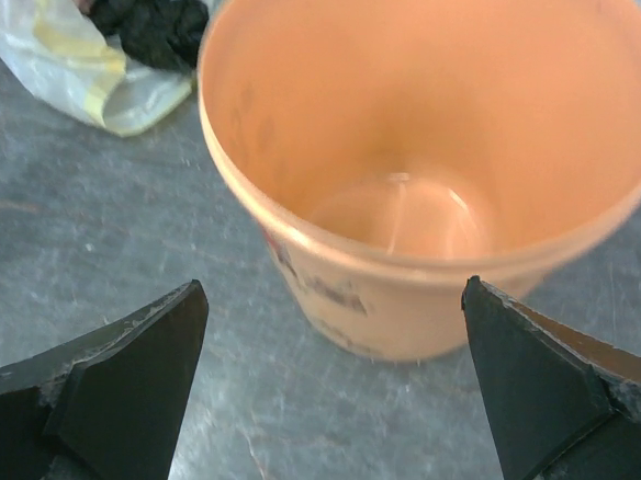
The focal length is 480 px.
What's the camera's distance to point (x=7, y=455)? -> About 2.5 in from the camera.
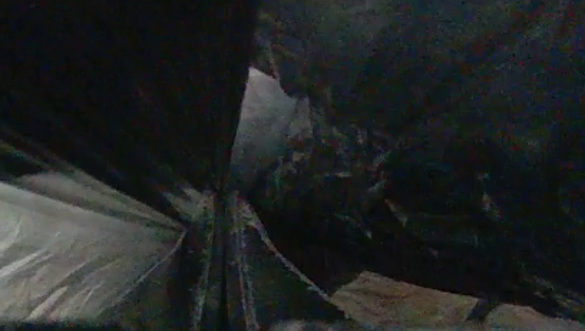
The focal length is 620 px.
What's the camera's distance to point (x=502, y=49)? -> About 5.5 in from the camera.
